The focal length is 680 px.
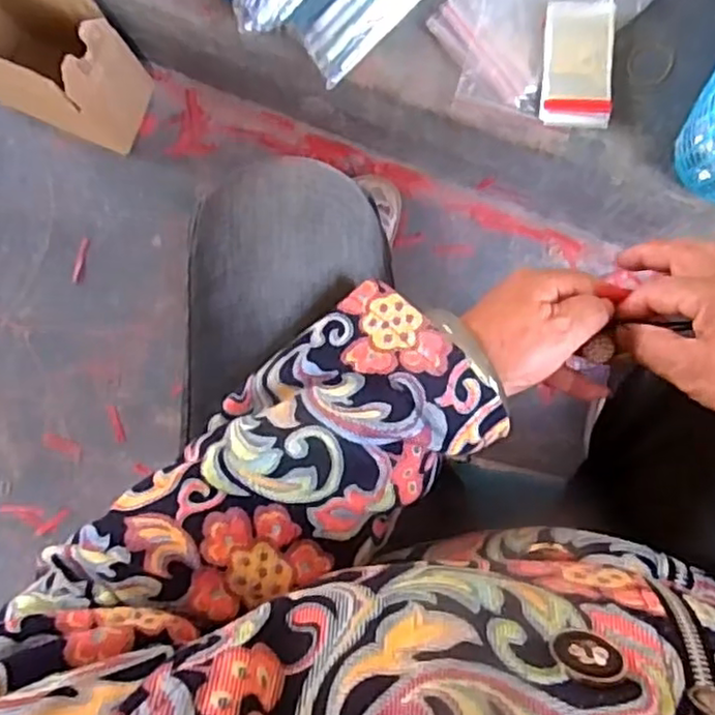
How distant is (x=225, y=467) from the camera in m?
0.318

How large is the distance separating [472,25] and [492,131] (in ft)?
0.342

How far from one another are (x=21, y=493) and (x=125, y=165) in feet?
1.443

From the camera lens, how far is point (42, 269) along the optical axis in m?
0.876

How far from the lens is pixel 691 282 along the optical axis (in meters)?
0.346

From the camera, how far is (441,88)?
26.40 inches

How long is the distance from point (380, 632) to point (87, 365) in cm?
73.3

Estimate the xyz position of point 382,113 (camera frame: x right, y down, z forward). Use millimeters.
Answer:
(28, -265, 724)

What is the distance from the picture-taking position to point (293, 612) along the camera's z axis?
0.798ft

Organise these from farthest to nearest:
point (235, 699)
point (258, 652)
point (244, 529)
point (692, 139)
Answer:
point (692, 139), point (244, 529), point (258, 652), point (235, 699)

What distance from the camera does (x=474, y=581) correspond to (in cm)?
26.1

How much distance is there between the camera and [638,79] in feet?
2.167

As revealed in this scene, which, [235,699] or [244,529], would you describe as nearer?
[235,699]

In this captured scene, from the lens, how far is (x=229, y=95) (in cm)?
87.1

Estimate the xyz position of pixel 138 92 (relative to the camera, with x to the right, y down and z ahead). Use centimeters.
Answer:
(-27.1, -33.0, 82.9)

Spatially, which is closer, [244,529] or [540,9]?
[244,529]

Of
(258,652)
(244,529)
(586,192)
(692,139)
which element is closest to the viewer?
(258,652)

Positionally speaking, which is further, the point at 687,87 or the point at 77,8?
the point at 77,8

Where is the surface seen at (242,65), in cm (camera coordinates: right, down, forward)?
(-12.5, -32.2, 73.6)

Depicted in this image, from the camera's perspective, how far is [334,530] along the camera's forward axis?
1.050 ft

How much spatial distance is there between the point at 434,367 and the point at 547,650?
0.141m

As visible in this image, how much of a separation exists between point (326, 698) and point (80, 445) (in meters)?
0.735

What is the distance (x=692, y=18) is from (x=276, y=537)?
0.654 m
